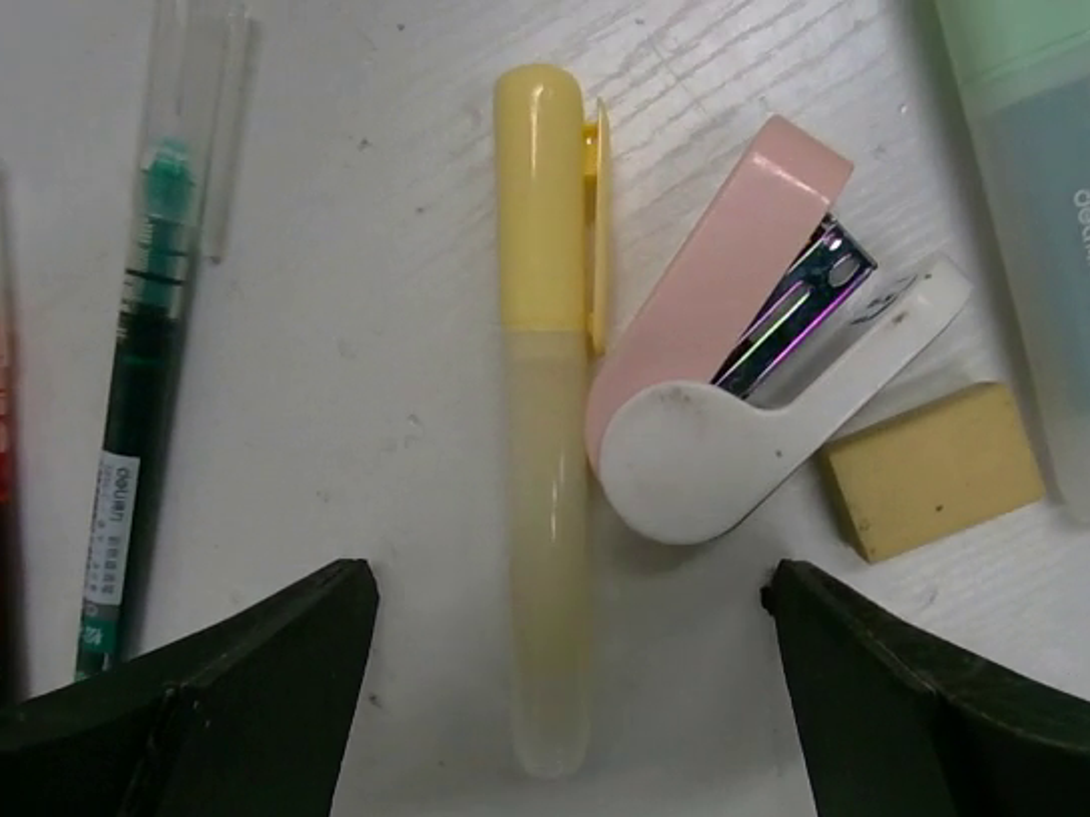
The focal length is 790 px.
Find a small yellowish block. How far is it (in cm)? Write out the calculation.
Location: (942, 469)
Edges: (840, 509), (1024, 435)
Size in pixels = √((1024 − 840)² + (509 − 435)²) = 198 px
Real size ≈ 3.3 cm
Distance = focal length × real size ÷ size in pixels = 790 × 3.3 ÷ 198 = 13.2 cm
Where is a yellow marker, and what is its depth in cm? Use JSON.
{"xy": [550, 155], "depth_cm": 12.1}
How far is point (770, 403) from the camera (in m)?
0.123
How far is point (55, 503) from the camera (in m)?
0.155
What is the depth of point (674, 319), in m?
0.121
